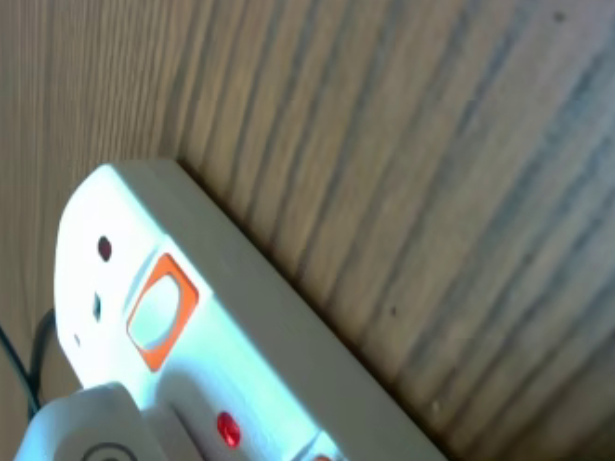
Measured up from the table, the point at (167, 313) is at 24mm.
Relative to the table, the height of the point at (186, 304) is 22mm.
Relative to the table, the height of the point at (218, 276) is 16mm.
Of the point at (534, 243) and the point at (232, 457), the point at (534, 243) is lower.
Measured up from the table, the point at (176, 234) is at 17mm.
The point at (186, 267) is 20mm above the table.
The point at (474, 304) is 0mm above the table.
